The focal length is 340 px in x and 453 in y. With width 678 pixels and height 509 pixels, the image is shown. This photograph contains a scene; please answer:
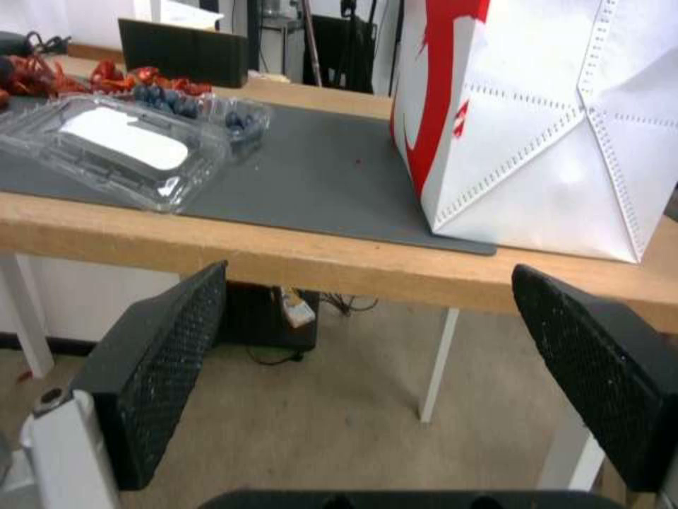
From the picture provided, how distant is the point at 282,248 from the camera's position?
254 mm

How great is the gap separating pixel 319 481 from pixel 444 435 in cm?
44.8

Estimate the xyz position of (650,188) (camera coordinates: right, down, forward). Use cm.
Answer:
(24.1, -4.0, 26.4)

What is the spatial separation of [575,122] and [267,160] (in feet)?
0.984

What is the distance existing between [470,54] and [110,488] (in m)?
0.262

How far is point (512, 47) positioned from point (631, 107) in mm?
94

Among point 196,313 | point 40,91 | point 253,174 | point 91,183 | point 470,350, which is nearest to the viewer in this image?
point 196,313

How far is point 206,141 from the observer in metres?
0.337

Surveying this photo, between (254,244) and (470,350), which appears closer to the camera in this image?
(254,244)

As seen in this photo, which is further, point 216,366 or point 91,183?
point 216,366

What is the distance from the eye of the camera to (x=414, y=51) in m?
0.350

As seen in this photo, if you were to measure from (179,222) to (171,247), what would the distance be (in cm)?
2.8

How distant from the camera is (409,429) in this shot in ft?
3.828

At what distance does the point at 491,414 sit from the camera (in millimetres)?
1244

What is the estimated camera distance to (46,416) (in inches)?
2.46

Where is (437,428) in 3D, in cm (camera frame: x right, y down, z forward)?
(33.5, 44.4, 117.8)

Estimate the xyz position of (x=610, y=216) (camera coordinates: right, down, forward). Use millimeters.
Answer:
(217, -24, 273)

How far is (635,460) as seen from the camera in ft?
0.238

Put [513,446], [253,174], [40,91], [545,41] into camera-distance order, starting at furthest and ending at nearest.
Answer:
[513,446] > [40,91] > [253,174] > [545,41]

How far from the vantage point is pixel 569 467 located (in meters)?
0.455

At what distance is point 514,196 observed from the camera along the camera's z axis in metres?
0.272

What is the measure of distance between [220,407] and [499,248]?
1067mm
